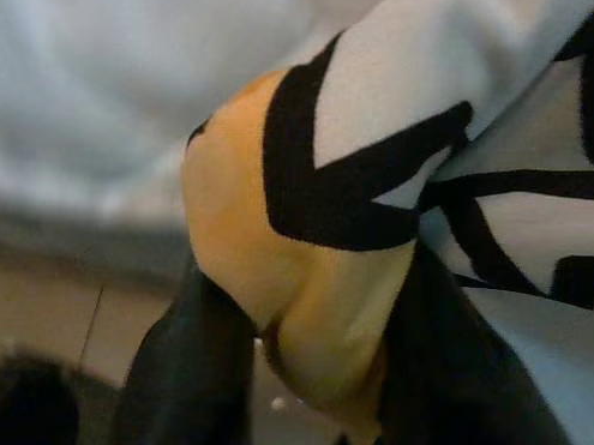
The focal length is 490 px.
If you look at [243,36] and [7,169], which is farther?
[7,169]

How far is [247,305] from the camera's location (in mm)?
66

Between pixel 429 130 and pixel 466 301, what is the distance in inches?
1.03

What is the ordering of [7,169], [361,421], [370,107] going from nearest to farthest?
[370,107], [361,421], [7,169]

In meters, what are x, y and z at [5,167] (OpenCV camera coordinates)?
(-0.068, -0.013, 0.107)

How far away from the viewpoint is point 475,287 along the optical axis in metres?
0.095

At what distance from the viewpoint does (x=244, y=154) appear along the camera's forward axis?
0.202 feet

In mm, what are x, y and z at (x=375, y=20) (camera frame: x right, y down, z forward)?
(10, -26, 61)

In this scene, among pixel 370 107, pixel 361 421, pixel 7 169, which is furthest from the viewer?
pixel 7 169

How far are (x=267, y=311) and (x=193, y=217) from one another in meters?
0.017

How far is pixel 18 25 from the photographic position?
8.9 cm

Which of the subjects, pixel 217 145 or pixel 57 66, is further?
pixel 57 66

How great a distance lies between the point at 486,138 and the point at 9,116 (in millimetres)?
95

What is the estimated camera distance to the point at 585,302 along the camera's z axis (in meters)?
0.081

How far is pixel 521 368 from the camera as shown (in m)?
0.066

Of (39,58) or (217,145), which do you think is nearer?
(217,145)

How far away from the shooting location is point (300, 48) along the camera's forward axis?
0.086 m

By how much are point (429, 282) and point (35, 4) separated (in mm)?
88

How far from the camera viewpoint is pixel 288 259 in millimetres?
62

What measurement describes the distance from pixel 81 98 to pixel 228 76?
31 mm

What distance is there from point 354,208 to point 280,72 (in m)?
0.023

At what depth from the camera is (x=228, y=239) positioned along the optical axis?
6.4cm

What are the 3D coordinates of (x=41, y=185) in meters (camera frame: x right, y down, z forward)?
(-0.060, -0.009, 0.110)
